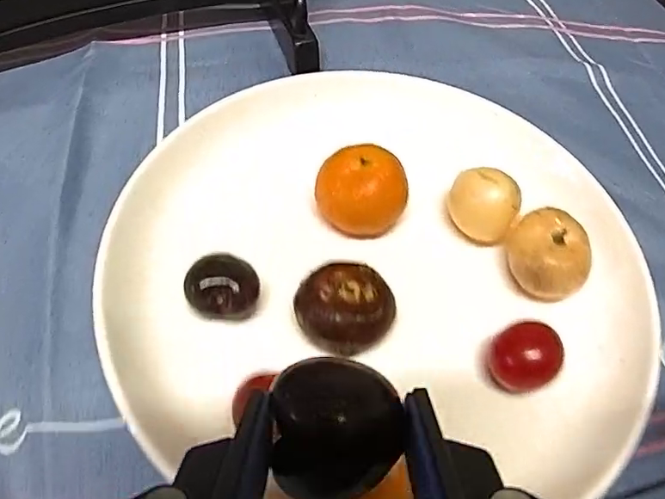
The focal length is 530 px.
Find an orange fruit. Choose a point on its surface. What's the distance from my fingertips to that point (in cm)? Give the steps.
Where the fingertips would meet: at (334, 404), depth ≈ 13.1 cm
Orange fruit: at (361, 181), depth ≈ 23.9 cm
Ahead = object depth - fingertip depth = 23.9 - 13.1 = 10.8 cm
Right of the fingertips ≈ 1.2 cm
Down from the fingertips ≈ -7.4 cm
Distance = √(ahead² + right² + down²) = √(10.8² + 1.2² + (-7.4)²) = 13.1 cm
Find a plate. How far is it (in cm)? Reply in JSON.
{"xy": [228, 185], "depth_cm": 26.3}
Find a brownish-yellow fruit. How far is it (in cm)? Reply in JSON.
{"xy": [548, 247], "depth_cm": 23.3}
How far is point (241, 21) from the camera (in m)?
0.371
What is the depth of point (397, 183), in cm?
24.4
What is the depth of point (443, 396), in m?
0.219
